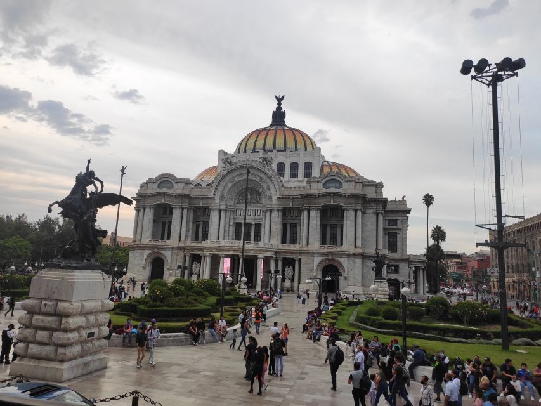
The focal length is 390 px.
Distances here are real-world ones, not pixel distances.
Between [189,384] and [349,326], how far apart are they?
54.5ft

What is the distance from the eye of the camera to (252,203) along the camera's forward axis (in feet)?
221

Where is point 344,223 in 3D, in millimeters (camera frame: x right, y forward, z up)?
(11591, 61375, -3248)

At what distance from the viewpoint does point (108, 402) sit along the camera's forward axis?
10852 mm

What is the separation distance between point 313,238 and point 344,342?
41268 millimetres

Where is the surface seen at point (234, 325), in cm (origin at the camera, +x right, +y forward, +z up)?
(-242, 2606, -821)

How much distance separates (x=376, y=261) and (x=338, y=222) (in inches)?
772

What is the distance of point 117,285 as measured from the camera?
50594 millimetres

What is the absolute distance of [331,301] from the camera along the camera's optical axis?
41.0 meters

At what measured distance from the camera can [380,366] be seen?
472 inches

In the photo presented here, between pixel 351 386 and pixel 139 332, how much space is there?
8173 mm

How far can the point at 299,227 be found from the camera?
65.5m

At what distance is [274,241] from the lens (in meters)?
63.4

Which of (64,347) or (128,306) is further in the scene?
(128,306)

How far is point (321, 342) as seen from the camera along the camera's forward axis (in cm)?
2202

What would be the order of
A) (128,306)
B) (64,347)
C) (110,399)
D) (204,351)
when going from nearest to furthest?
(110,399)
(64,347)
(204,351)
(128,306)

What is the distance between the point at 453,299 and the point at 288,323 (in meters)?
52.9

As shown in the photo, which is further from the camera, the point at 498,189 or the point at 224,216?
the point at 224,216

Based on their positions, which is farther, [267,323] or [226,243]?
[226,243]

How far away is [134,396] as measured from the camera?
915 centimetres

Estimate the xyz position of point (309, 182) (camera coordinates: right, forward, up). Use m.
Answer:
(6.50, 64.44, 3.41)

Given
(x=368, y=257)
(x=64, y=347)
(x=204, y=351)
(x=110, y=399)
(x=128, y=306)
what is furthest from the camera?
(x=368, y=257)

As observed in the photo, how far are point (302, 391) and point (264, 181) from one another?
5316cm
